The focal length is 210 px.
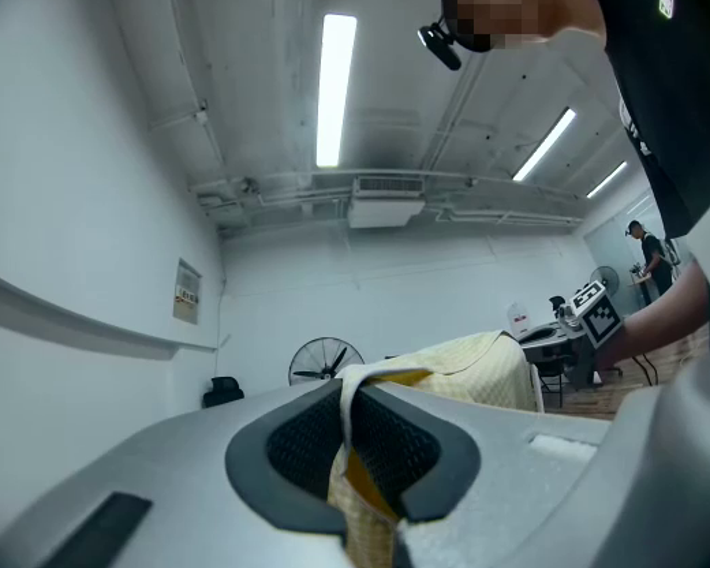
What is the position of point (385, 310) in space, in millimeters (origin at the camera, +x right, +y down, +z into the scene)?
(407, 356, 2714)

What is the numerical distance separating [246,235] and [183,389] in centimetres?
213.4

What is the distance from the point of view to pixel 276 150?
1.914m

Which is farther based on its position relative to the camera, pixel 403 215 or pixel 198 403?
pixel 403 215

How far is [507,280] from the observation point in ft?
10.587

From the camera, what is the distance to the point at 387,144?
2.312m

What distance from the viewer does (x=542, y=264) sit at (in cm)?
358.0

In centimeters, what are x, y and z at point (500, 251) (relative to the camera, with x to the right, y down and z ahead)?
(276.5, -58.0, 343.9)

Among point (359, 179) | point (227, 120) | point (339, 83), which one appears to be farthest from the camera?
point (359, 179)

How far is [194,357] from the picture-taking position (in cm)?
170.2

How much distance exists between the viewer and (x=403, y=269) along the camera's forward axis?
296.1 cm

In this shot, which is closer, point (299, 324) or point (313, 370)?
point (313, 370)

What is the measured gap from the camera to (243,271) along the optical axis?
257.4 cm

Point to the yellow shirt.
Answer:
(370, 530)

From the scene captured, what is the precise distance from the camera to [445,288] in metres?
2.967

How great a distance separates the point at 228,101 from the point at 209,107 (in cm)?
18.4

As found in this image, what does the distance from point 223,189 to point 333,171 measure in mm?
1315

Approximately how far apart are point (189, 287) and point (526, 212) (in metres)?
5.382
